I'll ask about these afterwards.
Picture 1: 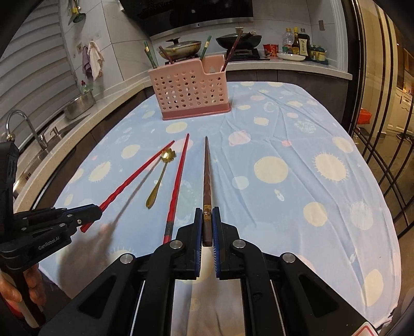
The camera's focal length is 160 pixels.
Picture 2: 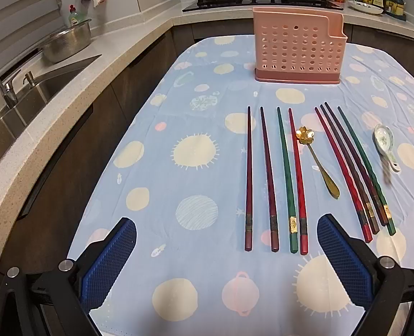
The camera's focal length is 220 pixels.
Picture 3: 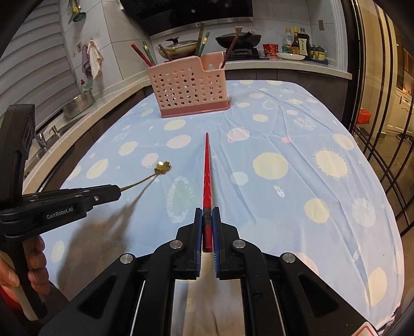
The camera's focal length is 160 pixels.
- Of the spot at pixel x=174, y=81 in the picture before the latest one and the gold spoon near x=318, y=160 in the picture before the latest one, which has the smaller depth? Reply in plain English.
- The gold spoon near x=318, y=160 in the picture before the latest one is nearer the lens.
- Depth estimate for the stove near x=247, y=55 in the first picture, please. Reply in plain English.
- Approximately 0.830m.
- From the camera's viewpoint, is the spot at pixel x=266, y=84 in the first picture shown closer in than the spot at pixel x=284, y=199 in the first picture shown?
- no
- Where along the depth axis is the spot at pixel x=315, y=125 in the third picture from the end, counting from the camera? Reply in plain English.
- Looks like 0.282m.
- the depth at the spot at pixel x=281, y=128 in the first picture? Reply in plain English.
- 0.290m.
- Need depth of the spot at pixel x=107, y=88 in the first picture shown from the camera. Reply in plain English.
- Estimated at 0.853m.
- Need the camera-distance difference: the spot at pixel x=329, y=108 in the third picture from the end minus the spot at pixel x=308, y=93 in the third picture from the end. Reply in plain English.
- 0.315m.
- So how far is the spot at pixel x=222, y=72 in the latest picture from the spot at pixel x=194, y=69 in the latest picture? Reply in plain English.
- 0.065m
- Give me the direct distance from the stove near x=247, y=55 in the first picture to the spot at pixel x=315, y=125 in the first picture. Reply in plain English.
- approx 0.877m
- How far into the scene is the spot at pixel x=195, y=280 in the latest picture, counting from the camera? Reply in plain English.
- Maybe 0.125m.
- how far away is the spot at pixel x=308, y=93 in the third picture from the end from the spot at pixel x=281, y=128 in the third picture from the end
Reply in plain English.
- 0.313m or so.
